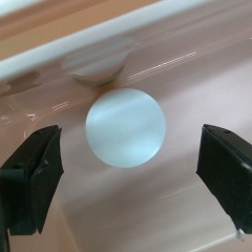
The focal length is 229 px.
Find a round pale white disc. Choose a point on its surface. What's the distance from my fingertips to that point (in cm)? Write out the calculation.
Where the fingertips would meet: pixel (127, 141), depth: about 11.4 cm
Round pale white disc: pixel (125, 128), depth: about 11.2 cm
Forward = object depth - fingertip depth = 11.2 - 11.4 = -0.2 cm
Right of the fingertips: about -0.1 cm
Down from the fingertips: about -0.6 cm
Total distance = sqrt(forward^2 + right^2 + down^2) = sqrt((-0.2)^2 + (-0.1)^2 + (-0.6)^2) = 0.6 cm
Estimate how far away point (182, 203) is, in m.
0.178
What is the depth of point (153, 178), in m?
0.174
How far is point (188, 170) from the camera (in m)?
0.175
